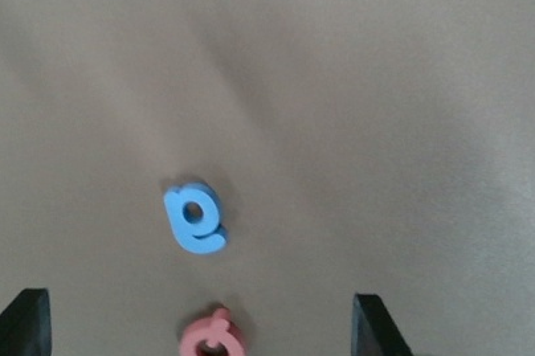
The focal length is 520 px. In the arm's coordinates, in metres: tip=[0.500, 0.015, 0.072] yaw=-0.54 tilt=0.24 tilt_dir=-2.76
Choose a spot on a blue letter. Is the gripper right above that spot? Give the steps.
Blue letter: pixel (199, 233)
Going straight down, the gripper lands at: (236, 210)
Offset right in the image ~ -0.017 m
Offset up in the image ~ -0.009 m
Image right, in the arm's axes = (cos(yaw), sin(yaw)) = (cos(-0.54), sin(-0.54)) = (0.858, -0.514)
Image up, in the arm's axes = (-sin(yaw), cos(yaw)) = (0.514, 0.858)
Move = offset right * image right + offset up * image up = -0.017 * (0.858, -0.514) + (-0.009) * (0.514, 0.858) = (-0.019, 0.001) m
Target = tip + move = (0.500, 0.015) + (-0.019, 0.001) = (0.481, 0.016) m
Length of the move = sqrt((-0.019)**2 + 0.001**2) = 0.019 m
Lined up (within 0.02 m)? 0.019 < 0.02, so yes
